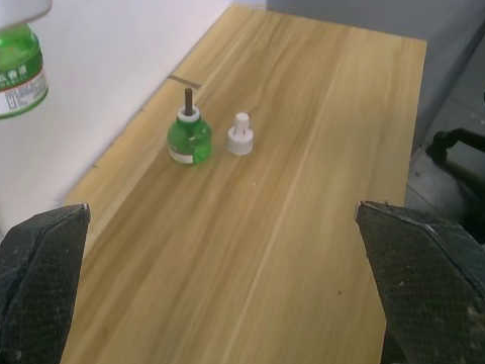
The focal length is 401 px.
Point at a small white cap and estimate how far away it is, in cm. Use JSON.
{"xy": [240, 136], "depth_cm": 39.2}
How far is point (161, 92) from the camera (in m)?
0.477
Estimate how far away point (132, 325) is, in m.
0.298
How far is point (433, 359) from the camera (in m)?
0.071
